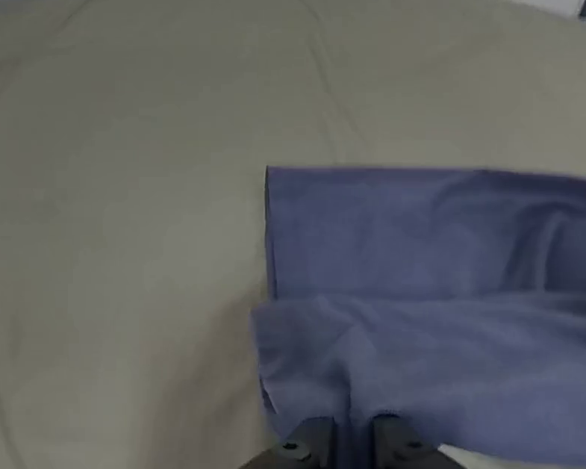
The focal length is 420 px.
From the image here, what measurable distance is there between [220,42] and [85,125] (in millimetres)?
235

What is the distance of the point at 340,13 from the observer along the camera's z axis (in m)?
0.66

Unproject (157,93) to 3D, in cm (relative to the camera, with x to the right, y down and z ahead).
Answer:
(-16.3, -16.5, 47.4)

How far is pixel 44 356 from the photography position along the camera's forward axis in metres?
0.27

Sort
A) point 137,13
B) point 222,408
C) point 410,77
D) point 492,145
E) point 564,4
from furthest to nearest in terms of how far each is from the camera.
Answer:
point 564,4, point 137,13, point 410,77, point 492,145, point 222,408

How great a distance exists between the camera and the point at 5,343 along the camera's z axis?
269 mm

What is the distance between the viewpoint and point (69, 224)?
344mm

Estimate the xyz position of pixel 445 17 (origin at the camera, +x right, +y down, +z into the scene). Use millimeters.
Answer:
(273, -410, 691)

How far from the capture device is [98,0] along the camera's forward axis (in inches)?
28.88

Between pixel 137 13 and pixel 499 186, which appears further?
pixel 137 13

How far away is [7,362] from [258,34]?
1.733 ft

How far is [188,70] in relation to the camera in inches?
20.06

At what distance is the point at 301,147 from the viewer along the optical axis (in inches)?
16.10

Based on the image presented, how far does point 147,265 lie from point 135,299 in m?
0.03

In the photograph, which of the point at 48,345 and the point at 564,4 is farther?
the point at 564,4

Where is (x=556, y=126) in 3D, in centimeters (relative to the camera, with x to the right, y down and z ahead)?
(33.2, -14.1, 45.8)

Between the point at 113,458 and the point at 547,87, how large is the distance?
2.208 ft

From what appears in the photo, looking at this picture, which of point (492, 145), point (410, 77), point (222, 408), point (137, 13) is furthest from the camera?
point (137, 13)

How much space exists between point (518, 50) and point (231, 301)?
0.64 m

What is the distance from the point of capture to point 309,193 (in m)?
0.33

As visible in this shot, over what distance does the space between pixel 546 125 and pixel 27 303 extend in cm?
58.5

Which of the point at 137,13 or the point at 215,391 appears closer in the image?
the point at 215,391

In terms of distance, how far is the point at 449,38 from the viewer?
0.61 m
